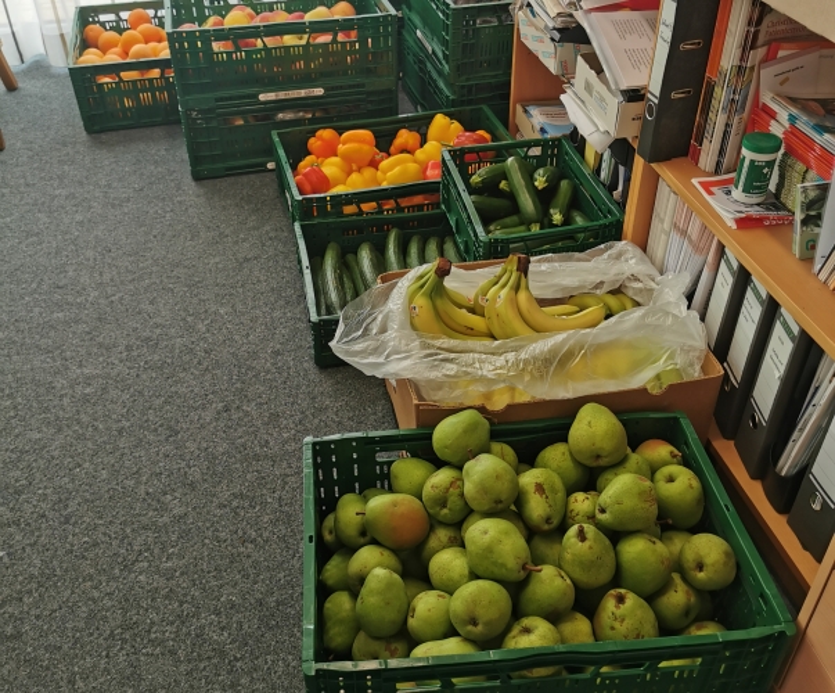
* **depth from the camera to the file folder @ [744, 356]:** 7.8 feet
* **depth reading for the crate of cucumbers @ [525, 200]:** 9.5 feet
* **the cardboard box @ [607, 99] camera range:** 8.4 feet
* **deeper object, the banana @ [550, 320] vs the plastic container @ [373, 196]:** the plastic container
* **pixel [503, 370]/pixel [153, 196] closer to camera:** pixel [503, 370]
